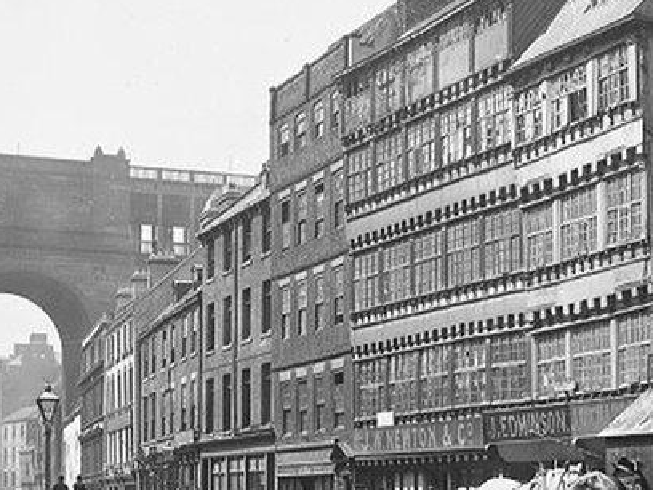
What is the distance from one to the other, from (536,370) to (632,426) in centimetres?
1243

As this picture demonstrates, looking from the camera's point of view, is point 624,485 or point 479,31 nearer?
point 624,485

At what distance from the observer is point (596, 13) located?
5282 centimetres

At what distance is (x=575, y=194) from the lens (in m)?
52.0

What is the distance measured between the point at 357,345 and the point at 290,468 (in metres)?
7.37

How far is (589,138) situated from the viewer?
2003 inches

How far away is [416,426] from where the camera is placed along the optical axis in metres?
60.5

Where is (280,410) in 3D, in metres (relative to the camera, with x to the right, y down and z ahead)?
(-1.63, 5.97, 75.11)

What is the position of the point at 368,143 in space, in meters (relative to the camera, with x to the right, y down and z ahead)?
(1.39, -3.33, 67.59)

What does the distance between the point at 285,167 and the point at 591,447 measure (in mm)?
31338

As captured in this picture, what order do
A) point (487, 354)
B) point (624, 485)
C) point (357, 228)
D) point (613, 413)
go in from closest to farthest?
point (624, 485)
point (613, 413)
point (487, 354)
point (357, 228)

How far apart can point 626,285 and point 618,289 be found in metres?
0.42

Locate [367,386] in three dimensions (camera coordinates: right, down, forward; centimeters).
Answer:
(131, 454, 6642)

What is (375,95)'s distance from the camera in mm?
67151

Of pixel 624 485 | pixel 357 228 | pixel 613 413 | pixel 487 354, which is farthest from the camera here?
pixel 357 228

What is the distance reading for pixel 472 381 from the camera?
5830cm

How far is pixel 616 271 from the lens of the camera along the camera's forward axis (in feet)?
161

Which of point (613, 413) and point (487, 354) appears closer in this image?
point (613, 413)

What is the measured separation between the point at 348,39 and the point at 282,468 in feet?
50.7

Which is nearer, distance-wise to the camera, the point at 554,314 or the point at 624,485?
the point at 624,485

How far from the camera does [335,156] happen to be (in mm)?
70890

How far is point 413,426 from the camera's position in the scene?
60.8 m

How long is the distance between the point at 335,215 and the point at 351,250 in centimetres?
256
